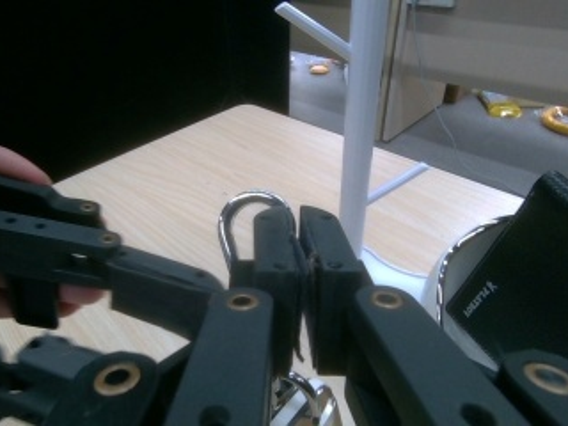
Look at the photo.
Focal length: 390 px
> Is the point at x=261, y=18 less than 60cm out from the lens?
No
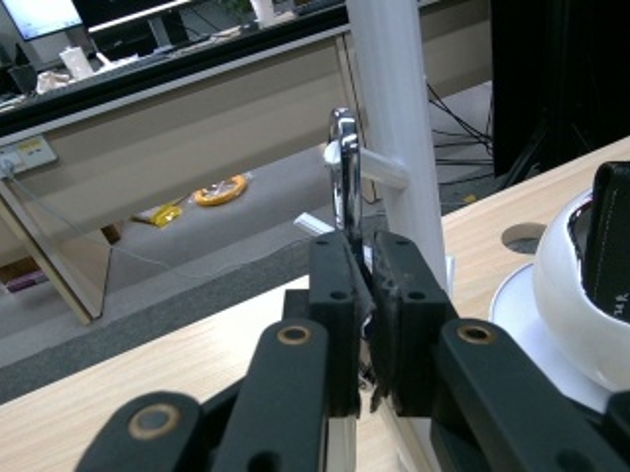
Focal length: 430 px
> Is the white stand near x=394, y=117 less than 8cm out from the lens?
No
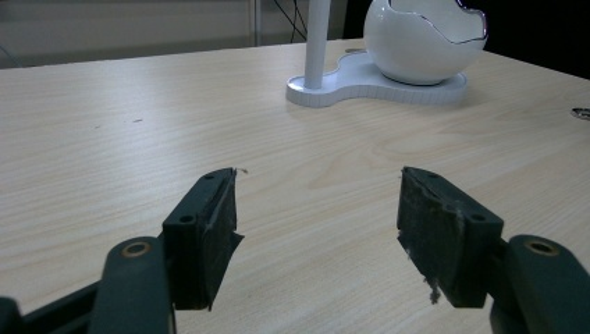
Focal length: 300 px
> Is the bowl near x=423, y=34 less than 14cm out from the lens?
No
